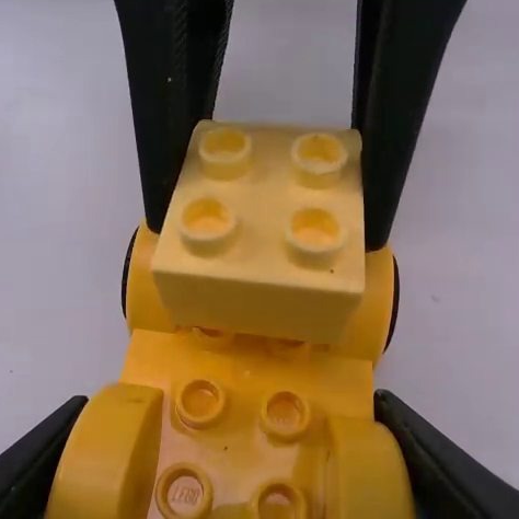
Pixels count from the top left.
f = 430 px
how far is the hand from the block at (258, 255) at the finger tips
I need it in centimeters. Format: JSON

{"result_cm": 4.4}

